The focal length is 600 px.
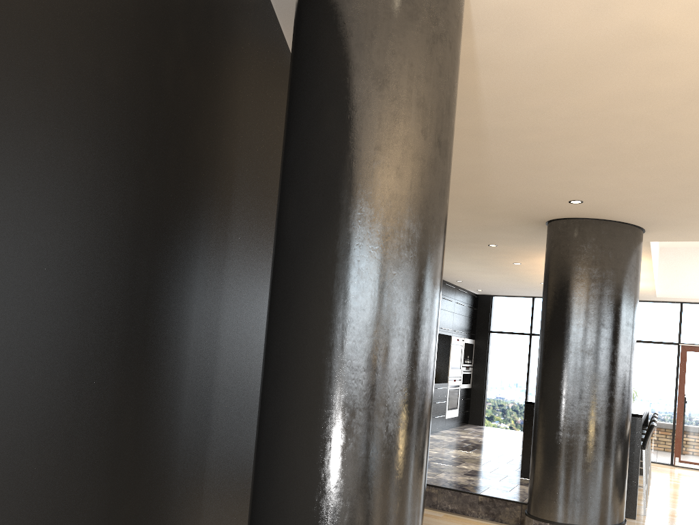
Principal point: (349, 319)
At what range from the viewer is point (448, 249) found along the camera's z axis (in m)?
7.07

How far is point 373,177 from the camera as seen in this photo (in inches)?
66.9

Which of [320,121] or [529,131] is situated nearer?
[320,121]

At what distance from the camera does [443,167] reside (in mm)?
1831

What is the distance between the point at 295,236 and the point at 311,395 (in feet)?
1.52

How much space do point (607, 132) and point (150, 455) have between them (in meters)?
2.83

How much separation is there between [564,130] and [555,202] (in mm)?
1505

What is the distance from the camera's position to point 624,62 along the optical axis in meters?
2.43

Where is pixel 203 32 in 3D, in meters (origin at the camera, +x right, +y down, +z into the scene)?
(-0.38, -0.75, 1.58)

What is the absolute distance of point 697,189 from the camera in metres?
3.98

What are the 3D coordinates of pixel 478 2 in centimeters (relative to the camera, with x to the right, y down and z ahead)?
(45, -111, 210)

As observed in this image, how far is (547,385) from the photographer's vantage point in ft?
16.6

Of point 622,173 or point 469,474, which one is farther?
point 469,474

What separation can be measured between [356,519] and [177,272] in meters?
0.82

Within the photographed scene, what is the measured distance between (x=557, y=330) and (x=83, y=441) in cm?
449

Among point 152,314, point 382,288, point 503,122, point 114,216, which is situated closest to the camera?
point 114,216

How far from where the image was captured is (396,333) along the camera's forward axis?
171 cm

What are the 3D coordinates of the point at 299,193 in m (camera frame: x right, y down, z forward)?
(-0.15, -0.37, 1.77)

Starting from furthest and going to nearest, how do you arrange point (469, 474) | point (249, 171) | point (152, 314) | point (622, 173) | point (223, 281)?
1. point (469, 474)
2. point (622, 173)
3. point (249, 171)
4. point (223, 281)
5. point (152, 314)

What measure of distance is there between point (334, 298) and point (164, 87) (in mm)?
680

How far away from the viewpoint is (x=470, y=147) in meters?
3.57

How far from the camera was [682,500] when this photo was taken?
733 centimetres

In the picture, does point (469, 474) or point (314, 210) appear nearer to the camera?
point (314, 210)
